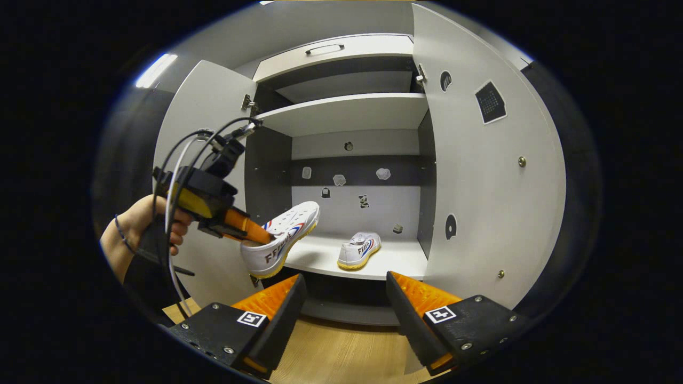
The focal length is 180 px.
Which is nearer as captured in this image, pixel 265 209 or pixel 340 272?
pixel 340 272

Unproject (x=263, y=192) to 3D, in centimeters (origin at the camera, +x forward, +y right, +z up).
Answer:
(50.3, -25.2, 1.3)

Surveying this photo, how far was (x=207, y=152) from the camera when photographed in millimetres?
281

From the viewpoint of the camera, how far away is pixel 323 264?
0.390 metres

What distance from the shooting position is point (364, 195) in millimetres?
603

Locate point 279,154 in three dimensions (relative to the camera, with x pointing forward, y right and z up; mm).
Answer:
(573, -229, 173)

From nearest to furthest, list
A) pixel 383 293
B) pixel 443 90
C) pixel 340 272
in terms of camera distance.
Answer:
pixel 443 90, pixel 340 272, pixel 383 293

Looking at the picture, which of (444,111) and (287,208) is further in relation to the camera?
(287,208)

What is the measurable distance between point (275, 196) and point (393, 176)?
42.0 centimetres

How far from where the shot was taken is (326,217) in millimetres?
648

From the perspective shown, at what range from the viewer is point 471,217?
0.147 metres

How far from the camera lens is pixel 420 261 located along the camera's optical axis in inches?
14.86

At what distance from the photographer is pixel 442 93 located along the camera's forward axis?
18.3 centimetres

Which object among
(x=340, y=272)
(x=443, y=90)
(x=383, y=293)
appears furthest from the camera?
(x=383, y=293)

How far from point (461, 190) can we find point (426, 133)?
0.311m

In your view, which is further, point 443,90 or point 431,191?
point 431,191

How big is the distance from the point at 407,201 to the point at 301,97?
0.609m

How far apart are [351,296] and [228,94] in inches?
31.83

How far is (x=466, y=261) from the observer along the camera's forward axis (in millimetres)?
140

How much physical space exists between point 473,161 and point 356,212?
499 millimetres

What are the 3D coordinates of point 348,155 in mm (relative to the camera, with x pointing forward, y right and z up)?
(601, 20, 168)

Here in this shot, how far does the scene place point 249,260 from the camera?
0.223m

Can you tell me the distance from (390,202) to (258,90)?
2.085 ft
